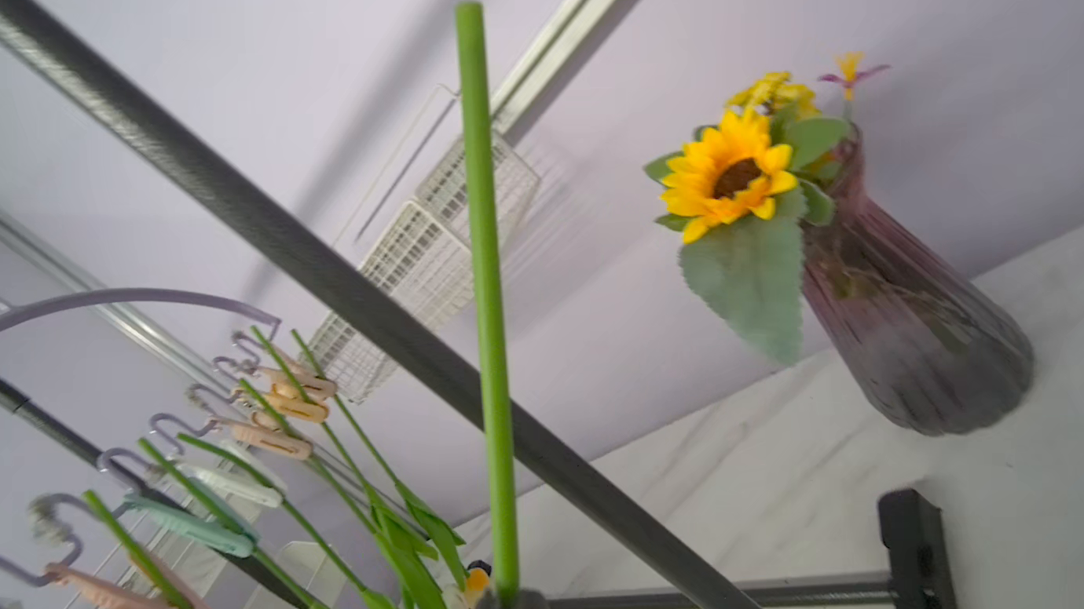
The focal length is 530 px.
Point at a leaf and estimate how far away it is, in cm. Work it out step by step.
Location: (742, 266)
Opposite edges: (683, 273), (801, 277)
Span in the image = √((801 − 683)² + (277 − 273)²) = 118 px
Physical span ≈ 6.1 cm
Depth = focal length × physical span ÷ span in the image = 530 × 6.1 ÷ 118 = 27.4 cm
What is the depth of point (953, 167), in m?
0.428
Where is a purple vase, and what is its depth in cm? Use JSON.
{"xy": [935, 351], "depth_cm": 35.6}
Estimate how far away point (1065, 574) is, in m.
0.292
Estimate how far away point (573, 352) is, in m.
0.673
